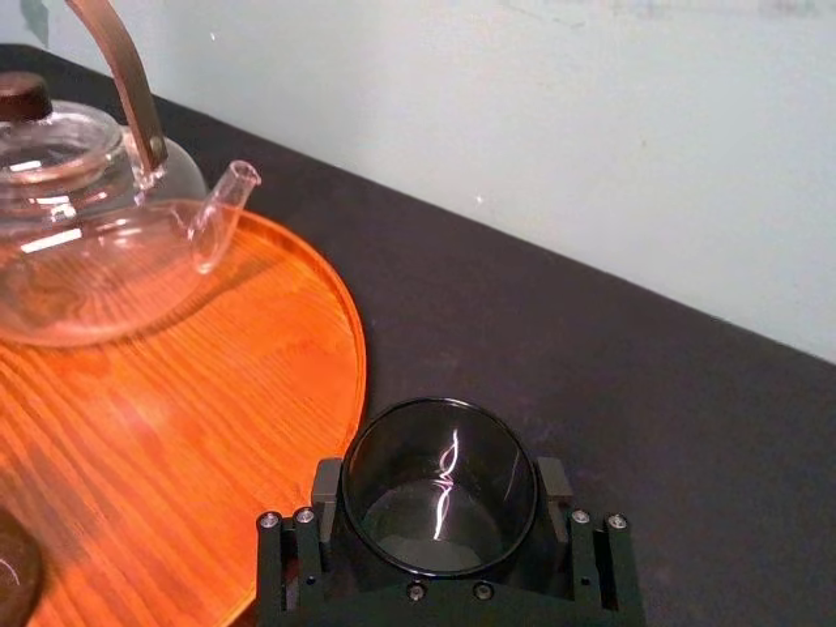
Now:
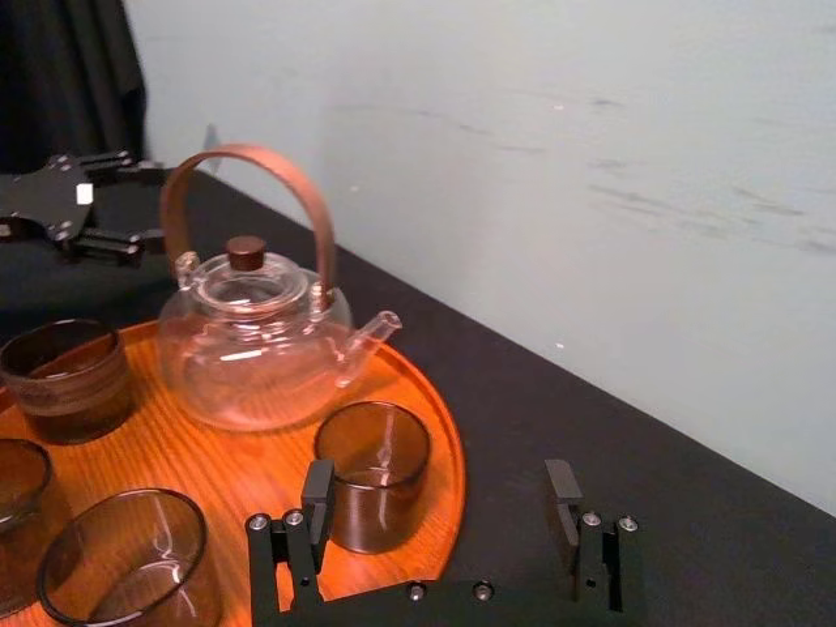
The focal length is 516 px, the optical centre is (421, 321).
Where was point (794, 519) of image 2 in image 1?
[749, 355]
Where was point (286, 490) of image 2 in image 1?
[140, 411]
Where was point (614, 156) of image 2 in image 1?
out of view
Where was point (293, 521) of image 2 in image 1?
on the gripper
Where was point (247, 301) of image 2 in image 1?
[37, 164]
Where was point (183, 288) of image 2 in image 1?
out of view
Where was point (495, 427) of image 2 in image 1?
[408, 300]
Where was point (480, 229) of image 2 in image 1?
[368, 63]
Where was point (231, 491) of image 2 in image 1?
[64, 422]
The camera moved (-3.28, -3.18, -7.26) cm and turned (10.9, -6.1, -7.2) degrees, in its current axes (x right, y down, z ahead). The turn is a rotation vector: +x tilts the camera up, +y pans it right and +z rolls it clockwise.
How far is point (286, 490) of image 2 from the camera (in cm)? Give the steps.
Match in image 1: (140, 411)
Lens distortion: small
With the camera's turn undone = (140, 411) rotated by (-10.9, 6.1, 7.2) degrees = (182, 476)
Disparity in x = 182 - 286 = -104 px
Pixels from centre = 182 - 421 = -239 px
Depth = (focal length * move right - pixels from centre * move ahead) / disparity = (516 * (-3.28) - (-239) * (-7.26)) / (-104) = (-1692.48 - 1735.14) / (-104) = -3427.62 / (-104) = 33.0 cm
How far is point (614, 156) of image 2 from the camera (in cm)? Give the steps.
Match in image 1: out of view, so can't triangulate
Estimated depth ~ 38.1 cm
